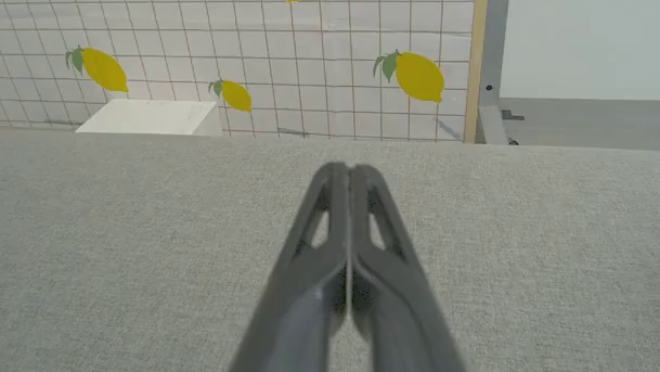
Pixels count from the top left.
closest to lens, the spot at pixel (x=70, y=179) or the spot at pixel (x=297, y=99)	The spot at pixel (x=70, y=179).
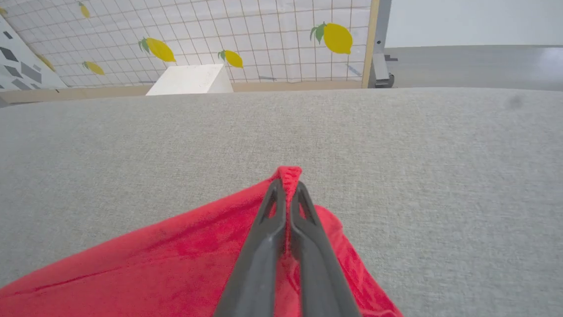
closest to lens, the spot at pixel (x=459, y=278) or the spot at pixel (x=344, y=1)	The spot at pixel (x=459, y=278).
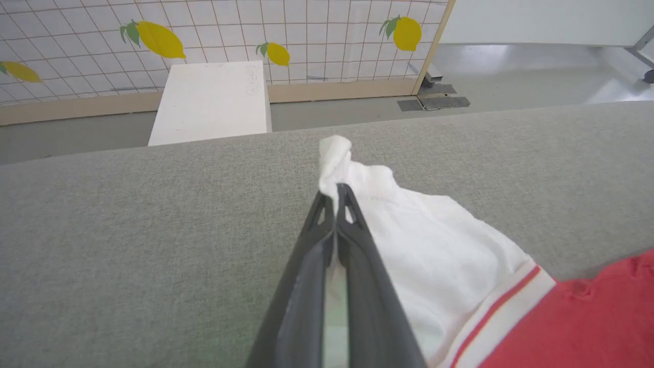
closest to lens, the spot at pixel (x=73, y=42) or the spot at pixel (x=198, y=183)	The spot at pixel (x=198, y=183).
